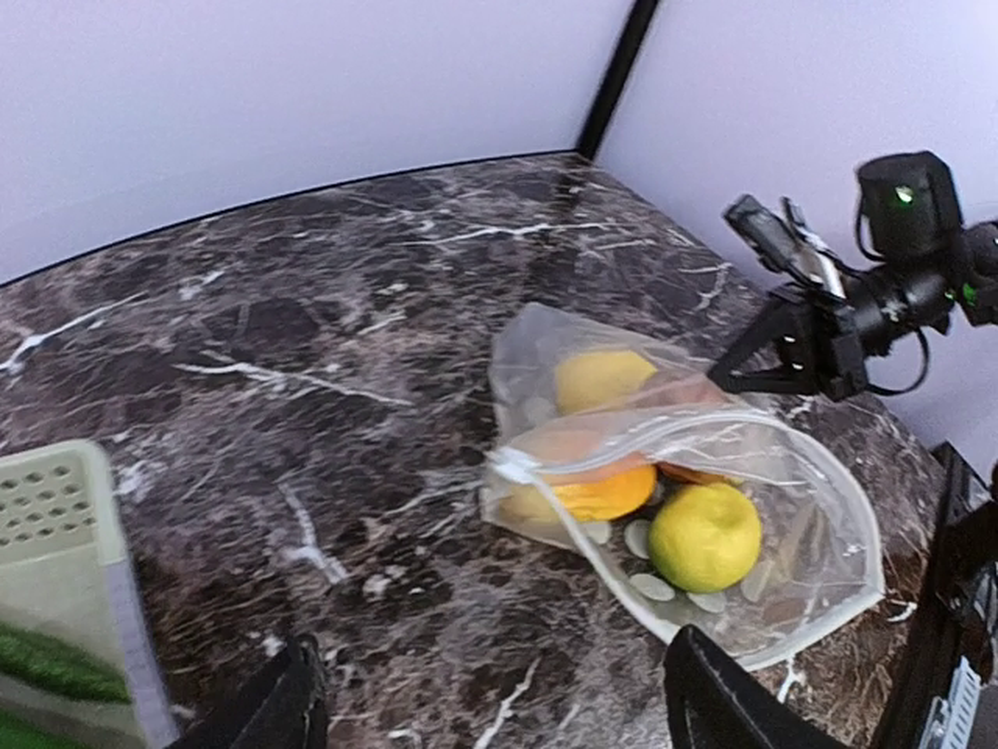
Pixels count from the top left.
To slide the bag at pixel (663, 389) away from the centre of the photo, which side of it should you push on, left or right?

left

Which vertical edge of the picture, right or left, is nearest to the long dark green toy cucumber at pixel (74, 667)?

left

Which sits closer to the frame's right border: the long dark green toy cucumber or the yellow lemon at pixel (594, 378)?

the yellow lemon

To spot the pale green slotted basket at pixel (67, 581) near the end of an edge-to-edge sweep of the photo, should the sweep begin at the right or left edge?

right

